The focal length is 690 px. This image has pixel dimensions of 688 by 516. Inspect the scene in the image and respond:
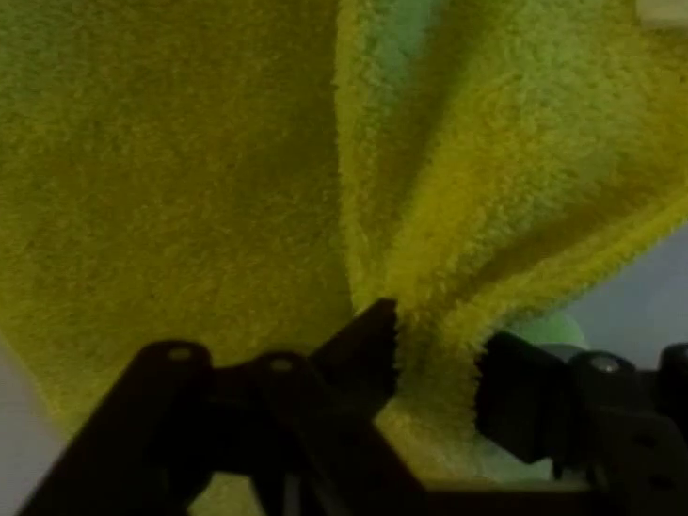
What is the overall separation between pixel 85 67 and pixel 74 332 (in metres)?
0.09

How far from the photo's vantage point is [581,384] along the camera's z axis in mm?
120

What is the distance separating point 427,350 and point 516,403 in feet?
0.10

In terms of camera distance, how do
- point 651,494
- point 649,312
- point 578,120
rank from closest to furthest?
1. point 651,494
2. point 578,120
3. point 649,312

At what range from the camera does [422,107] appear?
15.2cm

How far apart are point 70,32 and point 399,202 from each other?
0.10m

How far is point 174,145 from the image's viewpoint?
198 mm

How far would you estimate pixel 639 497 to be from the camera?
89mm

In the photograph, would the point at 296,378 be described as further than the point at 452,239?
No

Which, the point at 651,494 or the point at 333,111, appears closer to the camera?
the point at 651,494

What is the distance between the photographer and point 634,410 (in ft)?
0.37

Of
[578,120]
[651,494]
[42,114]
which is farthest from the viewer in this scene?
[42,114]

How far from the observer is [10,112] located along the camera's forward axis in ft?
0.62

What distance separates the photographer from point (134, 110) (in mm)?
190

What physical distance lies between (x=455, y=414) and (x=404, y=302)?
2.5cm

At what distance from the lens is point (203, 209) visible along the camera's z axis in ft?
0.69

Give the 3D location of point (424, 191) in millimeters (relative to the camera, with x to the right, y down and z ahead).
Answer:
(17, -14, 152)

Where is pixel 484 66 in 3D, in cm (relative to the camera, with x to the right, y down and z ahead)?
(2.9, -4.0, 14.5)

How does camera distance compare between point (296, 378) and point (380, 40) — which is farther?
point (380, 40)

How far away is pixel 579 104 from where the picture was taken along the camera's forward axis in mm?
144

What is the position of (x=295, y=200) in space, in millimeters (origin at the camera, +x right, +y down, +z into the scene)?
(-15, -18, 208)

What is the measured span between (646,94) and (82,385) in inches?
7.87
